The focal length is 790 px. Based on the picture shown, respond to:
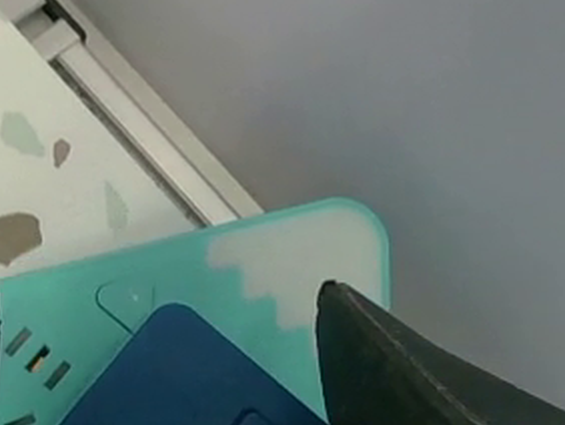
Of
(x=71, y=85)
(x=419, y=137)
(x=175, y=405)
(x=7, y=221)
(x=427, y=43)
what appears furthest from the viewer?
(x=71, y=85)

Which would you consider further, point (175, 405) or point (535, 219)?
point (535, 219)

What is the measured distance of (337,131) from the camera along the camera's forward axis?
22.4 centimetres

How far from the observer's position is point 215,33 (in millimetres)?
237

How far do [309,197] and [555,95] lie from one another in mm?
99

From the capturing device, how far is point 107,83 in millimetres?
255

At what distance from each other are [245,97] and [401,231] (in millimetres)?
62

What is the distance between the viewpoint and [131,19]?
257 mm

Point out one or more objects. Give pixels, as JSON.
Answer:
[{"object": "teal socket block", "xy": [305, 253]}]

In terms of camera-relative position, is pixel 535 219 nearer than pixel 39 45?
Yes

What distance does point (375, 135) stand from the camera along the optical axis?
0.21 metres

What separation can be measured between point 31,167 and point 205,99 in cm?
6.0

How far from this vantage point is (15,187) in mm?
226

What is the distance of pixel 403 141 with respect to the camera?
8.16 inches

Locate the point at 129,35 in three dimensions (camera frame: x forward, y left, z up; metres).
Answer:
(0.260, 0.052, 0.059)

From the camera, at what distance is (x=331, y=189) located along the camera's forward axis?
0.24 metres

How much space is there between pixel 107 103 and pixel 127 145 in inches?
0.61

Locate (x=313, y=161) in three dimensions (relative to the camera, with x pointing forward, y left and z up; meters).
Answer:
(0.240, -0.009, 0.015)
